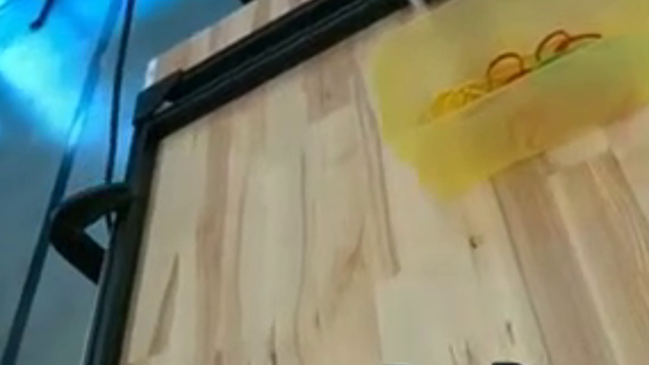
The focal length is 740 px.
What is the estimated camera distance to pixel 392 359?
0.445 metres

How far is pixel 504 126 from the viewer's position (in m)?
0.476

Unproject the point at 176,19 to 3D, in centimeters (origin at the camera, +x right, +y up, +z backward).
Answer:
(-63.0, 69.2, -336.0)

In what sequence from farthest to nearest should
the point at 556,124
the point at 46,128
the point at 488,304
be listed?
1. the point at 46,128
2. the point at 556,124
3. the point at 488,304

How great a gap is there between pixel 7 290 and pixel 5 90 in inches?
70.18

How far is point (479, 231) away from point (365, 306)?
0.296 ft

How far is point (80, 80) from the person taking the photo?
3.597 meters

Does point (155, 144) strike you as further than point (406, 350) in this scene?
Yes

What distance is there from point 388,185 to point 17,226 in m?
2.666

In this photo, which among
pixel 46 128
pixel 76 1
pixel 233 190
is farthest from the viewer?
pixel 76 1

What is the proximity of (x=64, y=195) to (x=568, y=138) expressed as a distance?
8.720 ft

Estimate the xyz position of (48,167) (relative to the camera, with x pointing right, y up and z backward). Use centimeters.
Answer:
(-111.3, 4.9, -313.0)

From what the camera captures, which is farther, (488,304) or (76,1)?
(76,1)

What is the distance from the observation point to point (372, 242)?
526 mm

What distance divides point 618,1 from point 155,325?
1.395 feet

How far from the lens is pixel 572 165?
0.474 metres

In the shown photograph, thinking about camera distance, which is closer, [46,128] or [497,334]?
[497,334]

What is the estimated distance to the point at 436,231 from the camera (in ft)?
1.637

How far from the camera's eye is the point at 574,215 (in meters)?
0.444

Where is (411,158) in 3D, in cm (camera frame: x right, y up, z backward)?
(5.8, 1.5, -49.0)

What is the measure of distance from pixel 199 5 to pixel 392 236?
296.3 centimetres

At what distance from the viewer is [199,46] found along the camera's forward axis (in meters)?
0.918

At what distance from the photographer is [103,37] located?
3811 millimetres
